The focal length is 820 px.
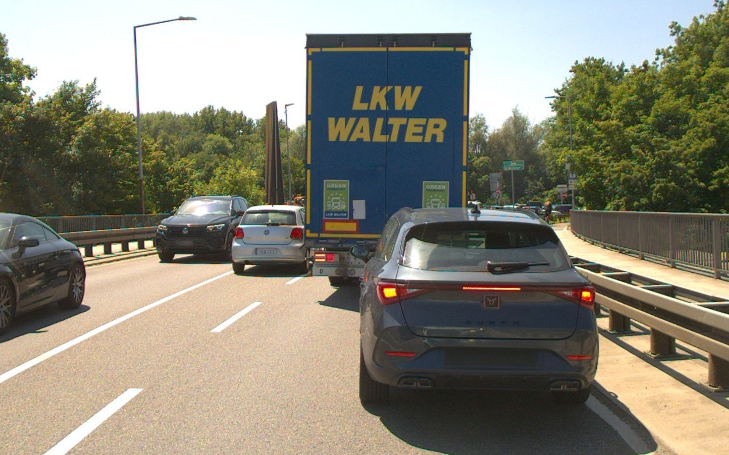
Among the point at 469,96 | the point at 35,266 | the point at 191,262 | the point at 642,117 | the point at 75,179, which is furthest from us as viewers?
the point at 642,117

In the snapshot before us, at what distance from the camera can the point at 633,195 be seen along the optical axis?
43871 mm

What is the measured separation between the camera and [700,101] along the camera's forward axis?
166 ft

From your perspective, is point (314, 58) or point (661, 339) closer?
point (661, 339)

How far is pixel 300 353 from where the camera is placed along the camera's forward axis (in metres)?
8.30

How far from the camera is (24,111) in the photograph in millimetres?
31079

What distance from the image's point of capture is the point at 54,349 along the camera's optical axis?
27.5 ft

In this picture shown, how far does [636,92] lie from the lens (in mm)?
51343

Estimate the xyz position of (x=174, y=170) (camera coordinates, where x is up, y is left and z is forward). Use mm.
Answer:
(3233, 11248, 47986)

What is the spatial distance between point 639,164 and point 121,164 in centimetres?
2673

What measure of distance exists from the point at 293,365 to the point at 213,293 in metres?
6.33

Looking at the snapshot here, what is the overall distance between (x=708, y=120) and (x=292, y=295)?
39.3m

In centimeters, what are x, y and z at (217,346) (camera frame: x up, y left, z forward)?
(-120, 156, 862)

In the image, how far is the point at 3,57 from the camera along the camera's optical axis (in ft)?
117

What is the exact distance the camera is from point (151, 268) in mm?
19130

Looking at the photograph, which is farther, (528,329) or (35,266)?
(35,266)

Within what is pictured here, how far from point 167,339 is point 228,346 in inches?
32.9

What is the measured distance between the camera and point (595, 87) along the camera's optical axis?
215 ft

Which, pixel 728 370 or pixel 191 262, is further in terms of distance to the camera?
pixel 191 262

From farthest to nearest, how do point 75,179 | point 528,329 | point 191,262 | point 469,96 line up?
point 75,179
point 191,262
point 469,96
point 528,329

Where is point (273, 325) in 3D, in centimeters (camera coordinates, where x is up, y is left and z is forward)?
(-117, 114, 1021)

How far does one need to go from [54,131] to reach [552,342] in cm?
2943

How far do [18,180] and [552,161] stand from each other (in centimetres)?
3998
